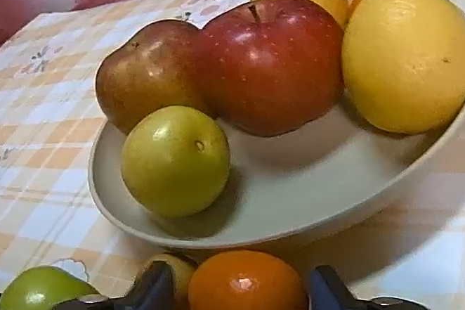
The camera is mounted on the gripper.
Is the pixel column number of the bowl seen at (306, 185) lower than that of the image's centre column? no
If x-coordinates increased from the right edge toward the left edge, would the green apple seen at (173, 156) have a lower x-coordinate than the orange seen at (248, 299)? no
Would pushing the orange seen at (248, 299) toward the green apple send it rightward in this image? no
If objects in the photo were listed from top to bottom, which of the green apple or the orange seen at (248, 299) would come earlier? the green apple
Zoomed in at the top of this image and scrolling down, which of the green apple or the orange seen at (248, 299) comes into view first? the green apple
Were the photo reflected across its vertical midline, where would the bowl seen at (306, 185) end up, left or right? left
